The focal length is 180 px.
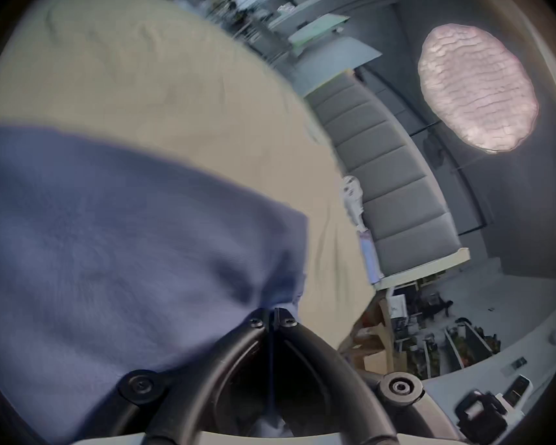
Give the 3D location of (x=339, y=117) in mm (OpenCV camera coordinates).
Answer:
(312, -533, 814)

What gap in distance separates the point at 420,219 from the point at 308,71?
3066mm

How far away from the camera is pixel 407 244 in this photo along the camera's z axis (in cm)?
59.1

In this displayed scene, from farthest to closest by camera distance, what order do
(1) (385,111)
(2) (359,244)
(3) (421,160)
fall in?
(1) (385,111), (3) (421,160), (2) (359,244)

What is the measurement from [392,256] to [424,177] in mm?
339

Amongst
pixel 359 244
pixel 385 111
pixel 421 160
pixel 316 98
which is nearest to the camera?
pixel 359 244

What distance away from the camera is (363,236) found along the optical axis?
542mm

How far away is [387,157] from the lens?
662 mm

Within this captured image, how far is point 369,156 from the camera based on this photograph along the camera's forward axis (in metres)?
0.710

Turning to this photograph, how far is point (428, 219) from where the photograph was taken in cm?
55.3

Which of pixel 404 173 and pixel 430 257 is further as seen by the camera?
pixel 404 173

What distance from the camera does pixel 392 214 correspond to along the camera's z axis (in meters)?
0.638

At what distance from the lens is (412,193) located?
0.595 metres

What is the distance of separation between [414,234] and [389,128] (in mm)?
468

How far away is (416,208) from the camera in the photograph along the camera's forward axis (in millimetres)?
583

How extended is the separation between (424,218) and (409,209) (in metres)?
0.072

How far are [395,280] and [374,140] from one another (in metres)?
0.593

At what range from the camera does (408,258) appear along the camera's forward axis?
22.97 inches

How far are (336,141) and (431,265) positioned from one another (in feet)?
2.248

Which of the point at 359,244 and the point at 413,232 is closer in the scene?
the point at 359,244

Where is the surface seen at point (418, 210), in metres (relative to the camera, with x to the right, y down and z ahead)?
(0.540, -0.052, 0.576)

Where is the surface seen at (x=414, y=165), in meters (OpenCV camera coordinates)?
(0.551, -0.234, 0.593)

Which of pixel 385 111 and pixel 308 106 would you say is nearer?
pixel 385 111
